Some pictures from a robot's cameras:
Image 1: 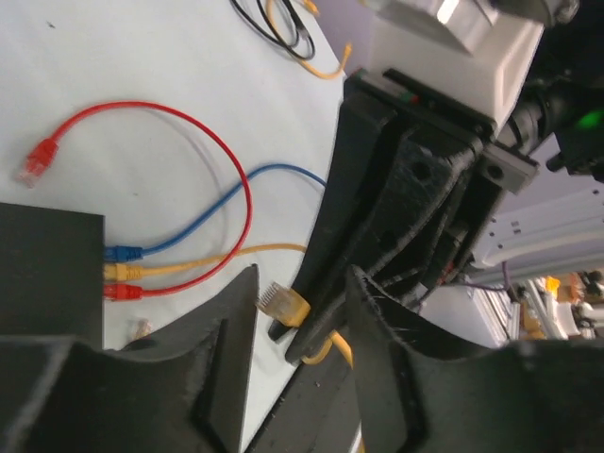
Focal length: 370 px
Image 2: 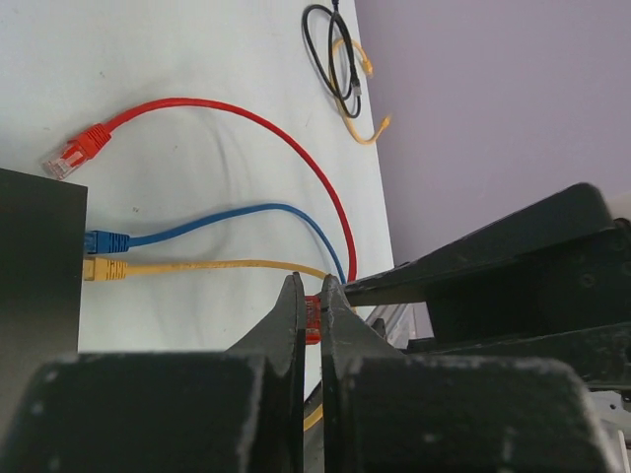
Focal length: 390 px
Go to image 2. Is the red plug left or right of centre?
Left
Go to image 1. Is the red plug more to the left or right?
Left
